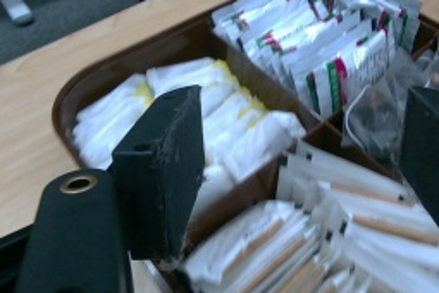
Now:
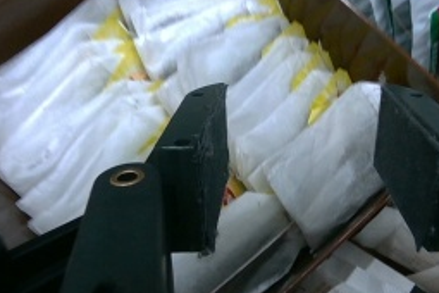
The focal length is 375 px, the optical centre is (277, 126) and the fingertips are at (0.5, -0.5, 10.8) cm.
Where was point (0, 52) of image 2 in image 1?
[86, 101]
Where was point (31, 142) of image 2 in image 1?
[100, 143]
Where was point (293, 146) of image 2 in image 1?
[237, 144]
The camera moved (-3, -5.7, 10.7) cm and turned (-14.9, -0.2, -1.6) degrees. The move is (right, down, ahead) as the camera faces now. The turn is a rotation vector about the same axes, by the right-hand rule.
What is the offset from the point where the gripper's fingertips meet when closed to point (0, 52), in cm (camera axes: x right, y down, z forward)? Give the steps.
Same point in image 1: (86, 101)
Lens distortion: small
Corrected for the turn = (86, 101) rotated by (14.9, 0.2, 1.6) degrees = (79, -7)
Parallax in x = 79 - 0 = 79 px
Pixels from centre = 79 - 277 = -198 px
Depth = (focal length * move right - pixels from centre * move ahead) / parallax = (375 * (-3) - (-198) * 10.7) / 79 = (-1125 - (-2118.6)) / 79 = 993.6 / 79 = 12.6 cm
Right of the camera = (x - centre x) * depth / focal length = (0 - 277) * 12.6 / 375 = -9.3 cm
Down from the camera = (y - centre y) * depth / focal length = (52 - 126) * 12.6 / 375 = -2.5 cm
From the fingertips = (right, down, depth) - fingertips = (-9.3, -2.5, 12.6) - (0.5, -0.5, 10.8) = (-9.8, -2.0, 1.8) cm
Between the fingers? no
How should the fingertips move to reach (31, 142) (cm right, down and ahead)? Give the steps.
Same point in image 1: (100, 143)
Lens distortion: small
Corrected for the turn = (100, 143) rotated by (14.9, 0.2, 1.6) degrees = (98, 39)
Parallax in y = 39 - 142 = -103 px
Pixels from centre = 39 - 126 = -87 px
Depth = (focal length * move down - pixels from centre * move ahead) / parallax = (375 * (-5.7) - (-87) * 10.7) / (-103) = (-2137.5 - (-930.9)) / (-103) = -1206.6 / (-103) = 11.7 cm
Right of the camera = (x - centre x) * depth / focal length = (31 - 277) * 11.7 / 375 = -7.7 cm
Down from the camera = (y - centre y) * depth / focal length = (142 - 126) * 11.7 / 375 = 0.5 cm
From the fingertips = (right, down, depth) - fingertips = (-7.7, 0.5, 11.7) - (0.5, -0.5, 10.8) = (-8.2, 1.0, 0.9) cm
Between the fingers? no
